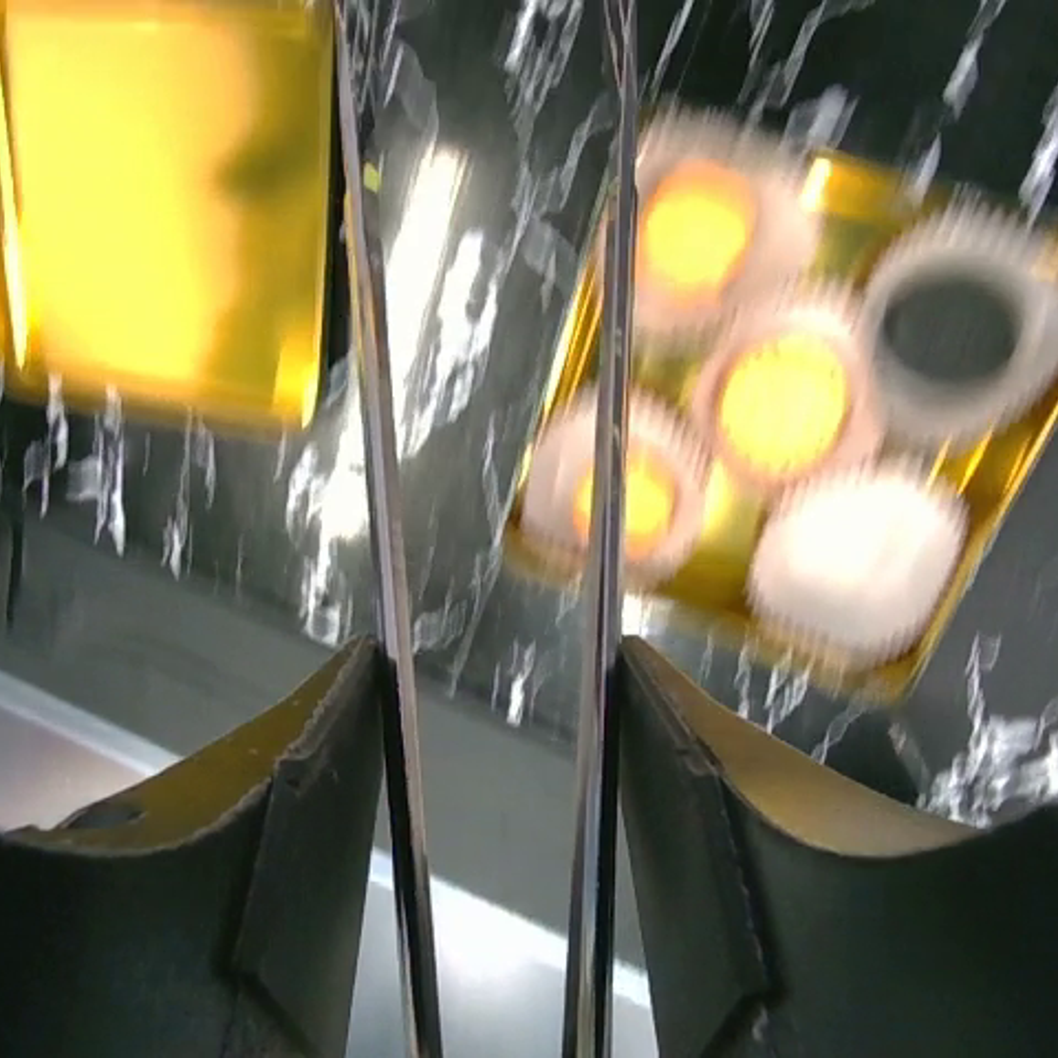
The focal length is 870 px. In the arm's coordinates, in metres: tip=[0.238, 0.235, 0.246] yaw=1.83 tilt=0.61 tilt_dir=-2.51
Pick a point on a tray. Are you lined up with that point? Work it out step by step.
Tray: pixel (148, 137)
Where the gripper would land if lowered vertically: (634, 433)
Error right in the image: about -0.217 m
Error up in the image: about 0.120 m
Image right, in the arm's axes = (cos(yaw), sin(yaw)) = (cos(1.83), sin(1.83)) = (-0.256, 0.967)
Image up, in the arm's axes = (-sin(yaw), cos(yaw)) = (-0.967, -0.256)
Move = error right * image right + error up * image up = -0.217 * (-0.256, 0.967) + 0.120 * (-0.967, -0.256) = (-0.060, -0.241) m
New position = tip + move = (0.238, 0.235) + (-0.060, -0.241) = (0.178, -0.006) m
Length of the move = sqrt((-0.060)^2 + (-0.241)^2) = 0.248 m
Lined up (within 0.02 m)? 0.248 >= 0.02, so no
